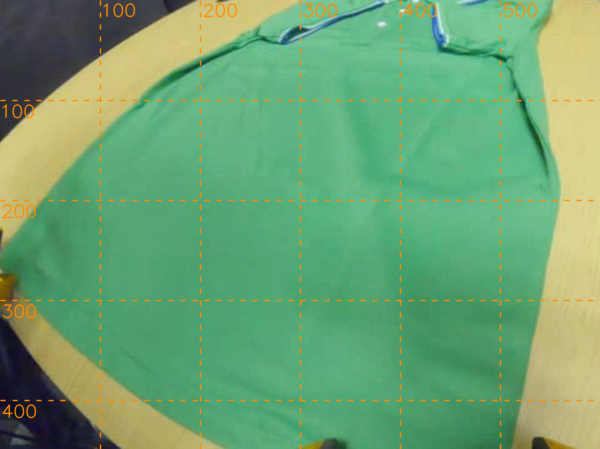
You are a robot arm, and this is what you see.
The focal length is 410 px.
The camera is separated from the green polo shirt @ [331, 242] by 20.5 cm.
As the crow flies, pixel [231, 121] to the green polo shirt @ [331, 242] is 16.2 cm.
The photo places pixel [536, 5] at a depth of 35.0 cm.
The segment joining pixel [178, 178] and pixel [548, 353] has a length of 25.8 cm.
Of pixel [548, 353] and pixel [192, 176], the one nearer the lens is pixel [548, 353].
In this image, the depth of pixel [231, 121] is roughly 30.7 cm.
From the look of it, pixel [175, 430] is 16.4 cm from the camera.
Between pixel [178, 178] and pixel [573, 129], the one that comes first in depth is pixel [573, 129].
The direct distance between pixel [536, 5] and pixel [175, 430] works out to 55.3 cm.
